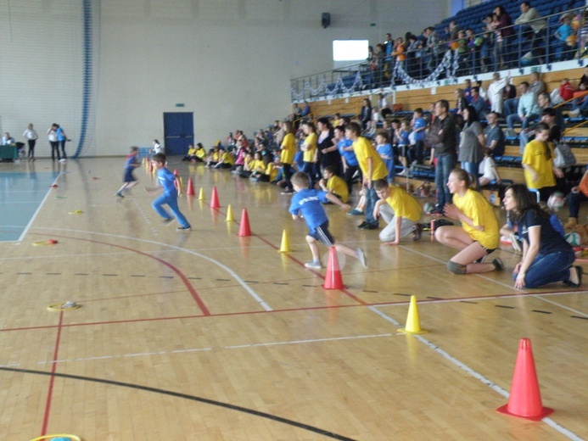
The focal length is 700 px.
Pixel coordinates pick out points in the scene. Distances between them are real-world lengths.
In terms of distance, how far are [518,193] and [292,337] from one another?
297 centimetres

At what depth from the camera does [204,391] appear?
483 cm

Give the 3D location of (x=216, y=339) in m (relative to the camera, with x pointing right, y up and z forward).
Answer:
(-0.67, -1.03, 6.04)

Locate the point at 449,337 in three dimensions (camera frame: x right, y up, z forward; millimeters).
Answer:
(1333, -1002, 6020)

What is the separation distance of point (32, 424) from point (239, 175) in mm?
20432

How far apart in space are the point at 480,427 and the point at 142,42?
3447 cm

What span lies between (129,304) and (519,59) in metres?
14.3

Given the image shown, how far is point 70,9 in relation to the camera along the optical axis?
34.3m

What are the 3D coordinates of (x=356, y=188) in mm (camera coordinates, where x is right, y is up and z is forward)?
(1735, 879, 19375)

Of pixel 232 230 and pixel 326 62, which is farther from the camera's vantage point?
pixel 326 62

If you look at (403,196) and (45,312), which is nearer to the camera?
(45,312)

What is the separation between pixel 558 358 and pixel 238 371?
8.14 ft

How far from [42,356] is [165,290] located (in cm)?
236

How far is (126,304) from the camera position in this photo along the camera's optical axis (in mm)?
7293

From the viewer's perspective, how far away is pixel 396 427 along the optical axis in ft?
13.9

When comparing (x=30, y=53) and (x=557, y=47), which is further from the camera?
(x=30, y=53)

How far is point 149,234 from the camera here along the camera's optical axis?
1184 centimetres

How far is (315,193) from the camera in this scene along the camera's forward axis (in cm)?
891

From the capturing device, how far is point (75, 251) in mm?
10367

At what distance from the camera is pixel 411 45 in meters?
25.4

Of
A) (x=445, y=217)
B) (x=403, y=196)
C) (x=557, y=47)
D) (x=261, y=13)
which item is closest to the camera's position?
(x=403, y=196)

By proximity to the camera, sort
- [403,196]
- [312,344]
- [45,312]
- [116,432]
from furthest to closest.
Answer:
[403,196]
[45,312]
[312,344]
[116,432]

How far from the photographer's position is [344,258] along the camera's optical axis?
9102mm
